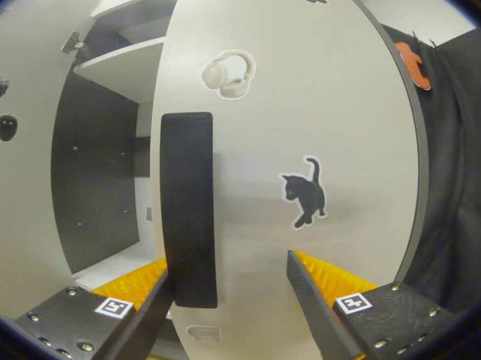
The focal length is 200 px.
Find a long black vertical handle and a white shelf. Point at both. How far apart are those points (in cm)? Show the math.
Long black vertical handle: at (187, 205), depth ≈ 11.3 cm
White shelf: at (123, 69), depth ≈ 28.9 cm
Gap across the image ≈ 29.3 cm
Depth gap = 28.9 - 11.3 = 17.6 cm
Straight-line distance = sqrt(gap across the image^2 + depth gap^2) = sqrt(29.3^2 + 17.6^2) = 34.2 cm
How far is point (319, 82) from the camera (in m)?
0.15
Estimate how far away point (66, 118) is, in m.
0.24
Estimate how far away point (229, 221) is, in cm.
14.7
